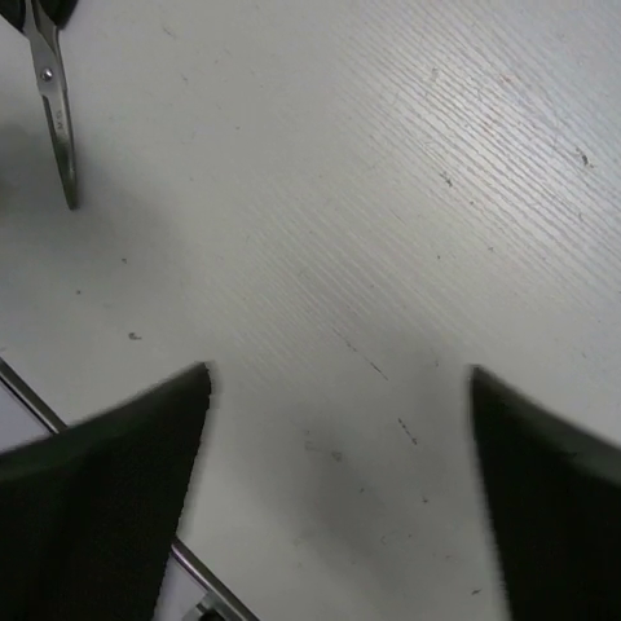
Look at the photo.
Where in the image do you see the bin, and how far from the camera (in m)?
not in frame
Give a pixel on the scissors, and its distance along the optical axis in m.
(56, 117), 0.27 m
